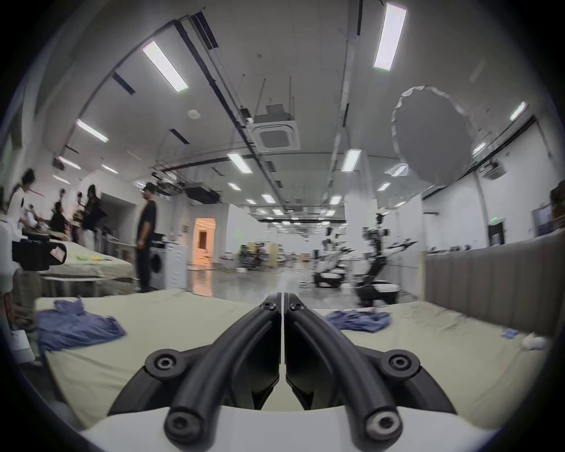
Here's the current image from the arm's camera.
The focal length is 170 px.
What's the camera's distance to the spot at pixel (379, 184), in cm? approx. 705.0 centimetres
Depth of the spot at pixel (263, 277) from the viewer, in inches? approx. 216.0 inches
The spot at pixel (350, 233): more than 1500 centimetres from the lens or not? no
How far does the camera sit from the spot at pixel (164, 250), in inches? approx. 92.9 inches
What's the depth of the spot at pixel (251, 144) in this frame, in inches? approx. 172.3 inches
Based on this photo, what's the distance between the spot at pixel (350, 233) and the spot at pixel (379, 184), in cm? approx. 322.4 centimetres
